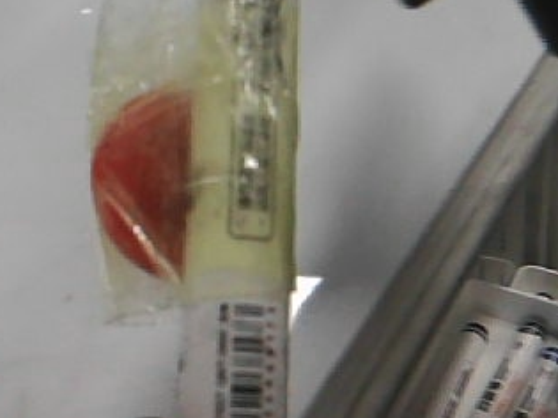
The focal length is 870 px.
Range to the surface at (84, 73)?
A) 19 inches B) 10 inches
B
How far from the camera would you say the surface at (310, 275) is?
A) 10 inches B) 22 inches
A
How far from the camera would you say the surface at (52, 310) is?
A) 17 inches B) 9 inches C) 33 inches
B
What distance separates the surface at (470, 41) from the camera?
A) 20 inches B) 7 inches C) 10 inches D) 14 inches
D
